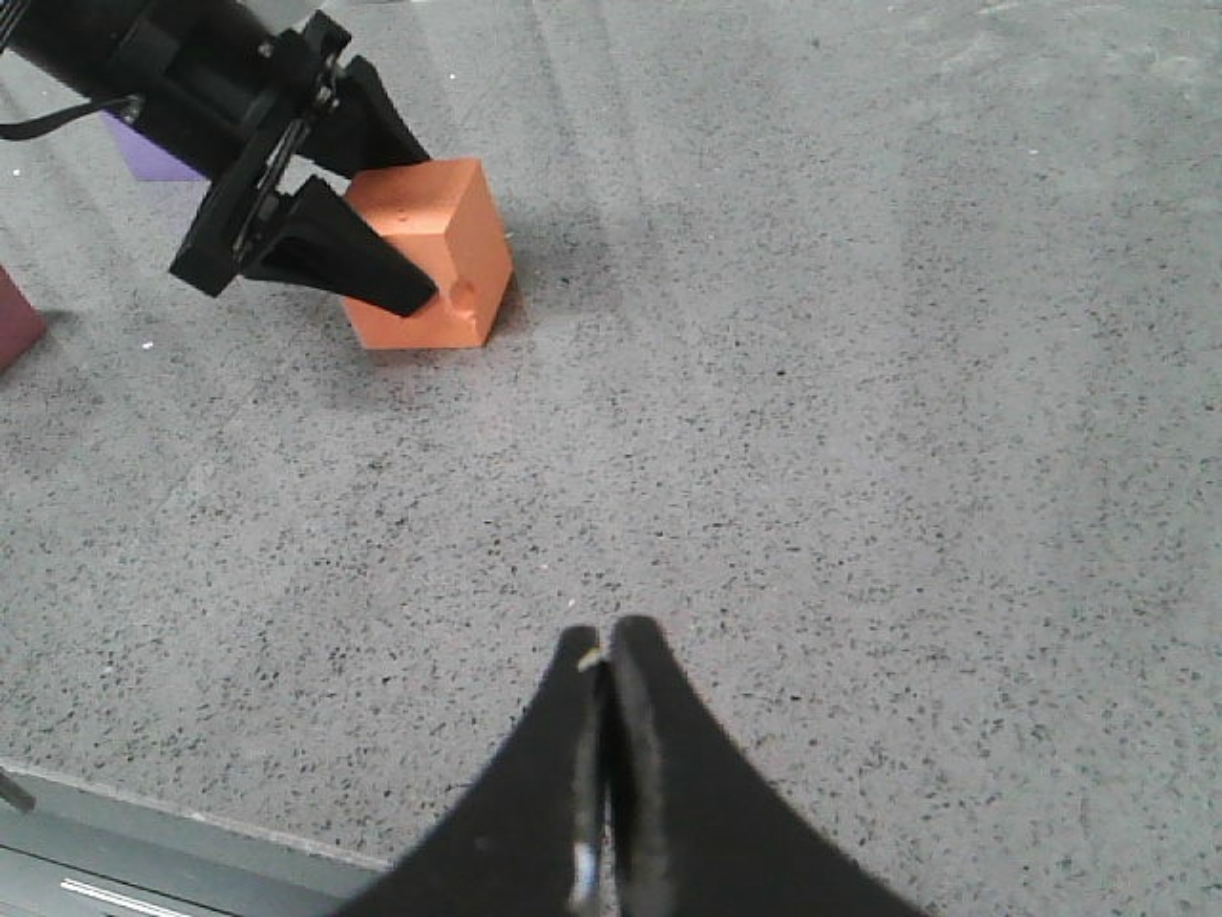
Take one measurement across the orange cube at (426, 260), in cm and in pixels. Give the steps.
Physical span ≈ 8.3 cm
Endpoints: (424, 162), (429, 349)
Apparent span = √((429 − 424)² + (349 − 162)²) = 187 px
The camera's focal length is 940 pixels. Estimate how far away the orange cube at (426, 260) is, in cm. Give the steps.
Depth = focal length × physical span ÷ apparent span = 940 × 8.3 ÷ 187 = 41.7 cm
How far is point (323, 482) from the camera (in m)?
0.38
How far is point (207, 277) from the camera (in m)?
0.35
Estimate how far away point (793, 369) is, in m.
0.38
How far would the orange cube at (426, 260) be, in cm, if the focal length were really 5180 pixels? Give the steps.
Depth = focal length × physical span ÷ apparent span = 5180 × 8.3 ÷ 187 = 229.9 cm
